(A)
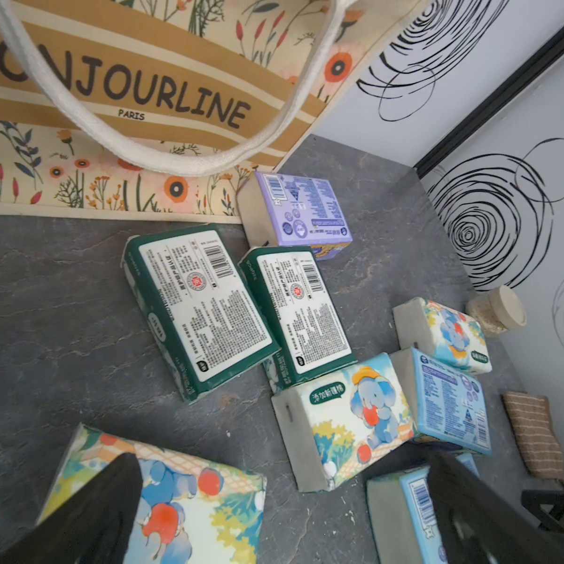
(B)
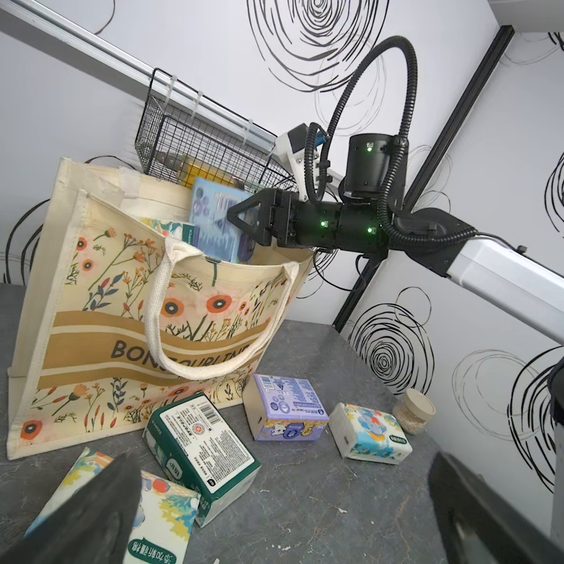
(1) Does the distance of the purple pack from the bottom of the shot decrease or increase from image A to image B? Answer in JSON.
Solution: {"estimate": "decrease"}
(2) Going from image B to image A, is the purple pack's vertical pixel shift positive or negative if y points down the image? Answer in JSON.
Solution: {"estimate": "negative"}
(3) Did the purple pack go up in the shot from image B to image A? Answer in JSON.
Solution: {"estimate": "yes"}
